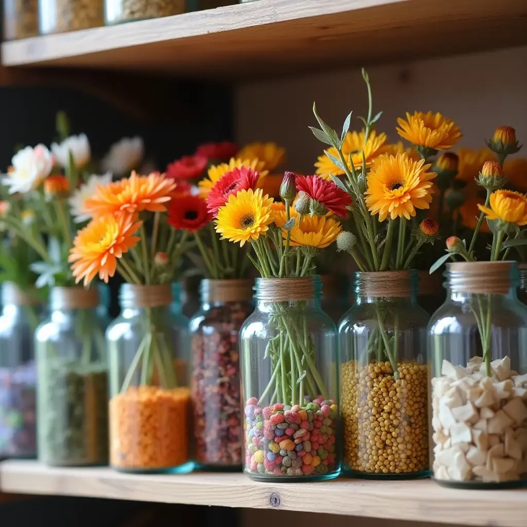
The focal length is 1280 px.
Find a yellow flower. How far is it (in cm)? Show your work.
Location: (353, 150)
Edges: (316, 171), (386, 136)
Size in the image = sqrt((386 - 316)^2 + (171 - 136)^2) = 78 px
Physical size: about 6.6 cm
Distance = focal length * physical size / size in the image = 1280 * 6.6 / 78 = 108.3 cm
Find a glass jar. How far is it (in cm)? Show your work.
Location: (384, 378)
Edges: (384, 271), (386, 477)
Size in the image = sqrt((386 - 384)^2 + (477 - 271)^2) = 206 px
Physical size: about 17.0 cm
Distance = focal length * physical size / size in the image = 1280 * 17.0 / 206 = 105.6 cm
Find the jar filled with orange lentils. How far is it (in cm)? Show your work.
Location: (149, 383)
Edges: (144, 286), (152, 471)
Size in the image = sqrt((152 - 144)^2 + (471 - 286)^2) = 185 px
Physical size: about 16.9 cm
Distance = focal length * physical size / size in the image = 1280 * 16.9 / 185 = 116.9 cm
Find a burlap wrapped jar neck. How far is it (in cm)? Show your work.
Location: (481, 277)
Edges: (446, 277), (513, 277)
Size in the image = 513 - 446 = 67 px
Physical size: about 5.3 cm
Distance = focal length * physical size / size in the image = 1280 * 5.3 / 67 = 101.3 cm
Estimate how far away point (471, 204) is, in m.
1.13
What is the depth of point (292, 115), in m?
1.36
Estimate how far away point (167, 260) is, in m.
1.16
